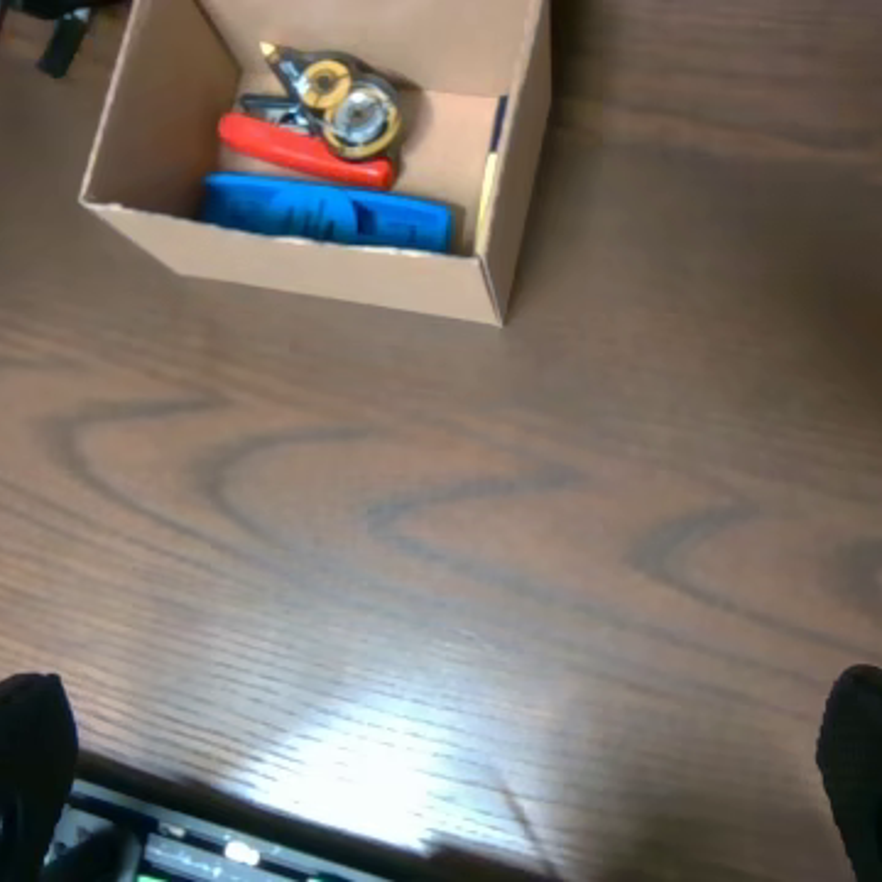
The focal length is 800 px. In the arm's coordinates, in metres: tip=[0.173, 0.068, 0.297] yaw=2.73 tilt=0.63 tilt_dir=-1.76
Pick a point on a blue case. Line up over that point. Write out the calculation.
Blue case: at (253, 204)
Going straight down, the gripper lands at: (541, 618)
Error right in the image: about -0.151 m
Error up in the image: about 0.220 m
Image right, in the arm's axes = (cos(yaw), sin(yaw)) = (cos(2.73), sin(2.73)) = (-0.916, 0.400)
Image up, in the arm's axes = (-sin(yaw), cos(yaw)) = (-0.400, -0.916)
Move = error right * image right + error up * image up = -0.151 * (-0.916, 0.400) + 0.220 * (-0.400, -0.916) = (0.050, -0.262) m
Goal = tip + move = (0.173, 0.068) + (0.050, -0.262) = (0.223, -0.194) m
Length of the move = sqrt(0.050^2 + (-0.262)^2) = 0.267 m
Already lined up (within 0.02 m)? 0.267 >= 0.02, so no
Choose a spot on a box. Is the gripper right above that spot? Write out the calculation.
Box: at (459, 50)
Going straight down, the gripper lands at: (541, 618)
Error right in the image: about -0.036 m
Error up in the image: about 0.289 m
Image right, in the arm's axes = (cos(yaw), sin(yaw)) = (cos(2.73), sin(2.73)) = (-0.916, 0.400)
Image up, in the arm's axes = (-sin(yaw), cos(yaw)) = (-0.400, -0.916)
Move = error right * image right + error up * image up = -0.036 * (-0.916, 0.400) + 0.289 * (-0.400, -0.916) = (-0.083, -0.279) m
Goal = tip + move = (0.173, 0.068) + (-0.083, -0.279) = (0.090, -0.211) m
Length of the move = sqrt((-0.083)^2 + (-0.279)^2) = 0.291 m
Lined up (within 0.02 m)? 0.291 >= 0.02, so no
